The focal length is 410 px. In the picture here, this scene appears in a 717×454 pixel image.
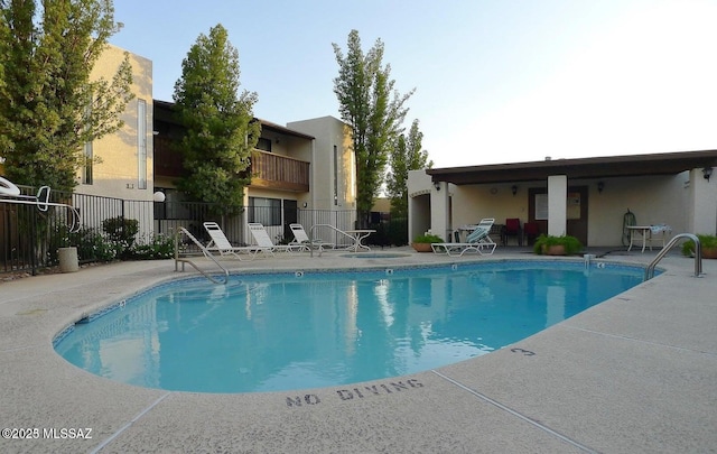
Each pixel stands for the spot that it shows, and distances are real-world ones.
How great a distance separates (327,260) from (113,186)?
6.99m

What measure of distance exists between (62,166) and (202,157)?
538 centimetres

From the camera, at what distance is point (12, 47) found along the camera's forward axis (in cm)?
889

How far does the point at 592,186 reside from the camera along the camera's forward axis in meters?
16.4

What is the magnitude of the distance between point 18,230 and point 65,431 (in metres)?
9.15

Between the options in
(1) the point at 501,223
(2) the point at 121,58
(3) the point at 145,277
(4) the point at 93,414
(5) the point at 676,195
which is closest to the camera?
(4) the point at 93,414

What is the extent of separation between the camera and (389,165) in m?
25.2

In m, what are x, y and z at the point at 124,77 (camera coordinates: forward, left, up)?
(11.13, 6.38, 4.07)

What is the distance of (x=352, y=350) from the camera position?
15.6 ft

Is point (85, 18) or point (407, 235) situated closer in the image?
point (85, 18)

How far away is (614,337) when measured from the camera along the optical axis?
363 cm

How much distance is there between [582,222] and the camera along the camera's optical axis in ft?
54.4

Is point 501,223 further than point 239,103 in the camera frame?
Yes

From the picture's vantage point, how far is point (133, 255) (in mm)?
12078

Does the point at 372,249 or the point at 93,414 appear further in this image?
the point at 372,249

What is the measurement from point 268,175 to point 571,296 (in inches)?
508

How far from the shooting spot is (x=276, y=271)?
10.0 m

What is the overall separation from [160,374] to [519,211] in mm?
16509

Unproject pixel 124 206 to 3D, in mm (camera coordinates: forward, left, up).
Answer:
(12742, 7303, 631)

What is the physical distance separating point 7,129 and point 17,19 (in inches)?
97.6

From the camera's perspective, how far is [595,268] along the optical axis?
36.1 ft

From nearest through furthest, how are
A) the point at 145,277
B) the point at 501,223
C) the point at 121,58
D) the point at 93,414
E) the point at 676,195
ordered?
the point at 93,414, the point at 145,277, the point at 121,58, the point at 676,195, the point at 501,223

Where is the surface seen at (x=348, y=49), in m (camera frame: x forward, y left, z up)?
(20.31, 0.47, 8.82)
